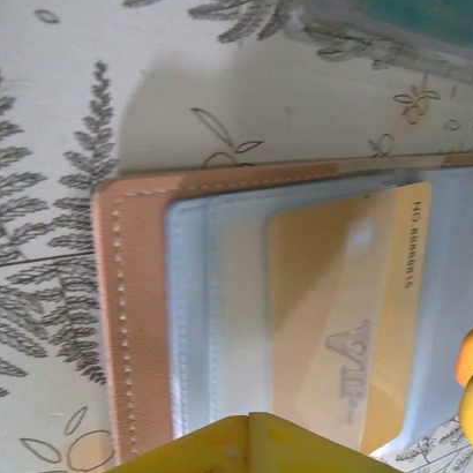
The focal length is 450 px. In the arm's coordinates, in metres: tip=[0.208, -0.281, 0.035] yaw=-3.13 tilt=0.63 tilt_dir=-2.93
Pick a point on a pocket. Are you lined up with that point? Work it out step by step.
Pocket: at (342, 330)
Where the gripper would land, going straight down: (214, 405)
Gap right in the image ≈ 0.040 m
Gap up in the image ≈ 0.008 m
Image right, in the arm's axes = (cos(yaw), sin(yaw)) = (cos(-3.13), sin(-3.13)) = (-1.000, -0.012)
Image up, in the arm's axes = (-sin(yaw), cos(yaw)) = (0.012, -1.000)
Move = gap right · image right + gap up · image up = 0.040 · (-1.000, -0.012) + 0.008 · (0.012, -1.000) = (-0.040, -0.008) m
Goal = tip + move = (0.208, -0.281) + (-0.040, -0.008) = (0.168, -0.289) m
Distance to move = √((-0.040)² + (-0.008)²) = 0.041 m
Lined up (within 0.02 m)? 0.041 ≥ 0.02, so no
